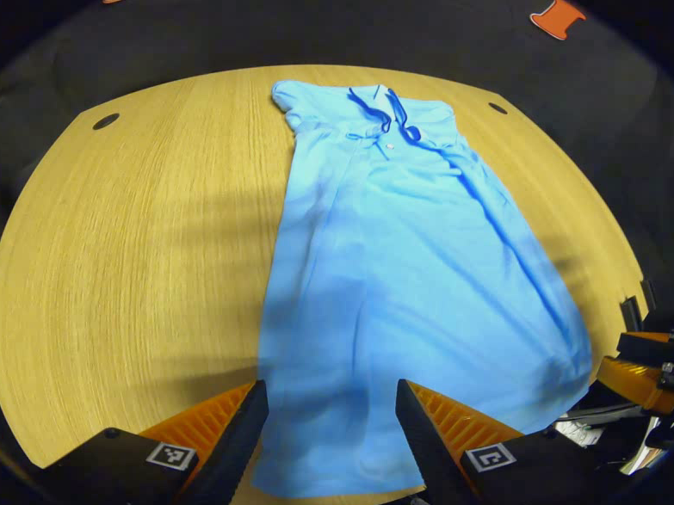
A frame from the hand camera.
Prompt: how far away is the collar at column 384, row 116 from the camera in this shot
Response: Approximately 35.3 centimetres.

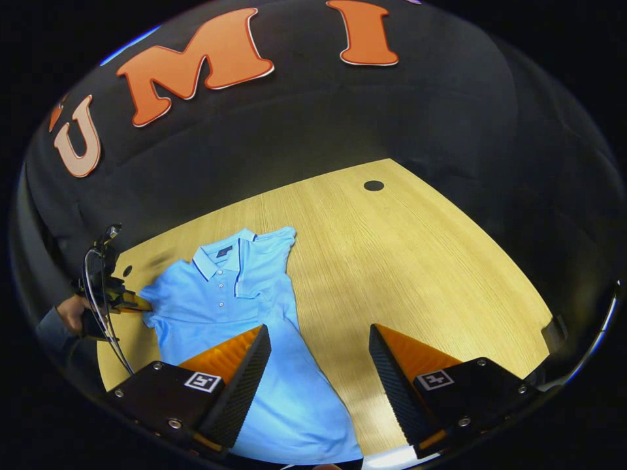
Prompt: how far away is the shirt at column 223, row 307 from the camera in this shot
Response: Approximately 32.4 centimetres.

